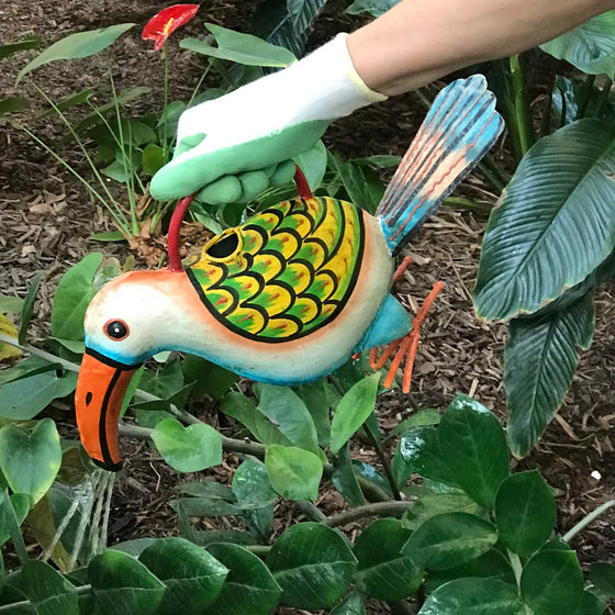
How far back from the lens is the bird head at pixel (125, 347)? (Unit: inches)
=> 35.8 in.
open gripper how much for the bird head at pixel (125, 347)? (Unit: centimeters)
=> 7.3 cm.
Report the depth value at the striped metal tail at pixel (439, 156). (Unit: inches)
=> 38.1 in.
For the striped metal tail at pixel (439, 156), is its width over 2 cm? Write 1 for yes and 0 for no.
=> 1
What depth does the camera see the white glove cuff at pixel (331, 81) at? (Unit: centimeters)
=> 87.2 cm.
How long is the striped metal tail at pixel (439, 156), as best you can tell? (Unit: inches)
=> 5.9 in.
